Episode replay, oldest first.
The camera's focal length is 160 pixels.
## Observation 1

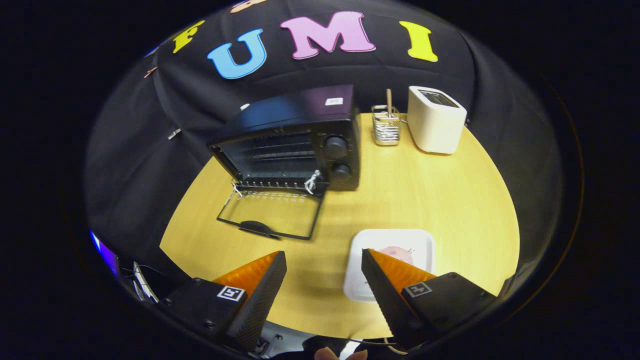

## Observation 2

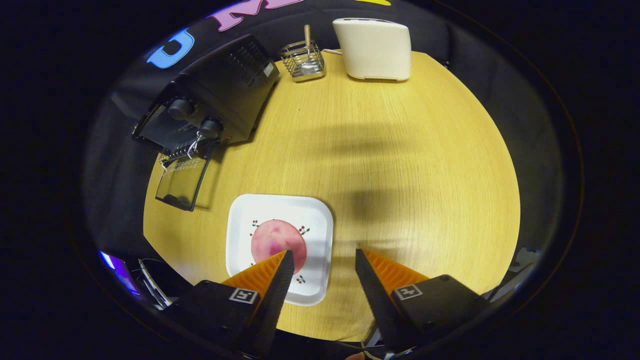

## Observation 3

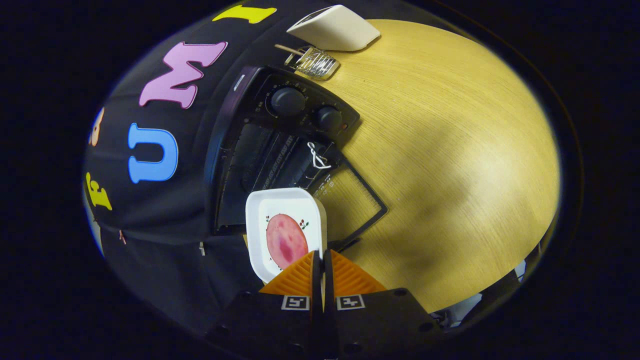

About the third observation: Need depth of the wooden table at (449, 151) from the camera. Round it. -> 17 cm
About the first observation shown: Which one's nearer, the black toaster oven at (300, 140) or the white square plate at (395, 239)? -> the white square plate
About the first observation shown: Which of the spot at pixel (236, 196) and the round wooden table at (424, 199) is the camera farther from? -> the spot at pixel (236, 196)
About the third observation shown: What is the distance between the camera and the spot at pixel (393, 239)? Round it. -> 23 cm
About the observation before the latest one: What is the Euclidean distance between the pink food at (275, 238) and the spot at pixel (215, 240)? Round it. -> 15 cm
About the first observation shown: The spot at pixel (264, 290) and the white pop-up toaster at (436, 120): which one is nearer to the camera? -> the spot at pixel (264, 290)
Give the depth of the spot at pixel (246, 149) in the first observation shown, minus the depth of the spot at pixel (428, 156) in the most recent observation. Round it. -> 24 cm
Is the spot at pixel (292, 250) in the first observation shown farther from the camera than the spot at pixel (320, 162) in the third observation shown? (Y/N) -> Y
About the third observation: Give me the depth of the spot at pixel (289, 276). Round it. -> 10 cm
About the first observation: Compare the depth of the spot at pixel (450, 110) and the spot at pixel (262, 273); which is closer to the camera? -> the spot at pixel (262, 273)
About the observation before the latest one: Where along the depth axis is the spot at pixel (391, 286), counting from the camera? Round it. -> 8 cm
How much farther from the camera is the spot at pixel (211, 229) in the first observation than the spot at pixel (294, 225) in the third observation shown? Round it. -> 20 cm
